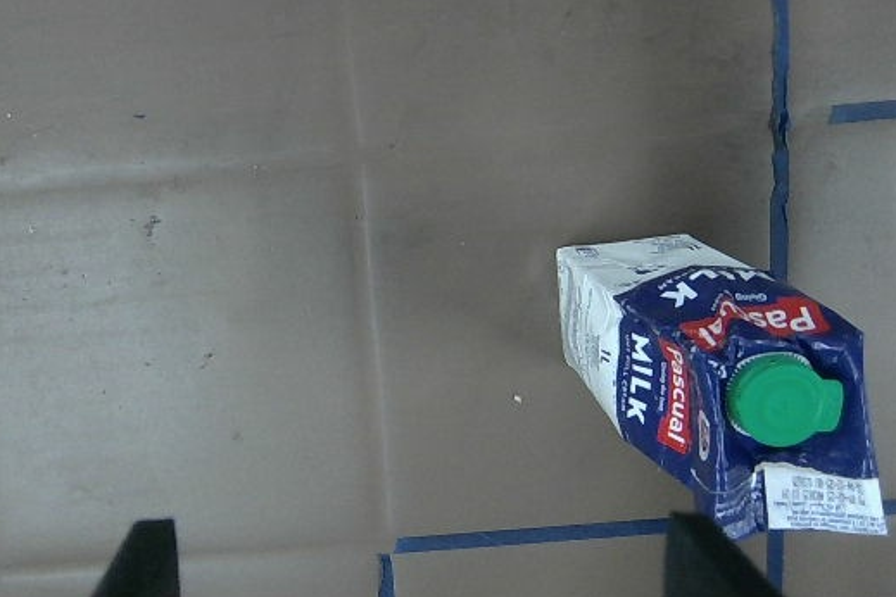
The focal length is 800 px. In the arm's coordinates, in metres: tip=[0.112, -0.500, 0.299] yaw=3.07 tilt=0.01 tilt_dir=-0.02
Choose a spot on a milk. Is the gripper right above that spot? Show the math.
Milk: at (710, 359)
Going straight down, the gripper lands at: (386, 295)
Offset right in the picture ≈ 0.109 m
Offset up in the picture ≈ 0.005 m, after correcting for the viewing angle (in raw pixels, the point is below the landing spot)
Picture right, in the arm's axes = (cos(yaw), sin(yaw)) = (cos(3.07), sin(3.07)) = (-0.997, 0.072)
Picture up, in the arm's axes = (-sin(yaw), cos(yaw)) = (-0.072, -0.997)
Move = offset right × picture right + offset up × picture up = 0.109 × (-0.997, 0.072) + 0.005 × (-0.072, -0.997) = (-0.109, 0.003) m
New position = tip + move = (0.112, -0.500) + (-0.109, 0.003) = (0.003, -0.497) m
Distance to move = √((-0.109)² + 0.003²) = 0.109 m
Lined up (within 0.02 m)? 0.109 ≥ 0.02, so no
